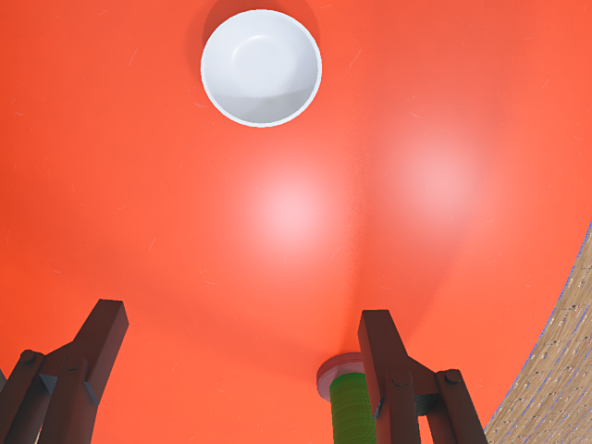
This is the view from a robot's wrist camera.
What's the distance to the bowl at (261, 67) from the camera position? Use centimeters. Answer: approx. 31.3 centimetres
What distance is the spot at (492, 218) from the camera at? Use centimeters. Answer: approx. 39.0 centimetres
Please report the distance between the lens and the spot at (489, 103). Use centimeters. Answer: approx. 33.1 centimetres
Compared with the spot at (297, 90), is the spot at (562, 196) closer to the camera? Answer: no
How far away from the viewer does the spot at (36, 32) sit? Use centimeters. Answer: approx. 28.7 centimetres
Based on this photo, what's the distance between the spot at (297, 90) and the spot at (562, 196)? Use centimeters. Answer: approx. 31.0 centimetres
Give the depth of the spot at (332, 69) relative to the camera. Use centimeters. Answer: approx. 31.8 centimetres
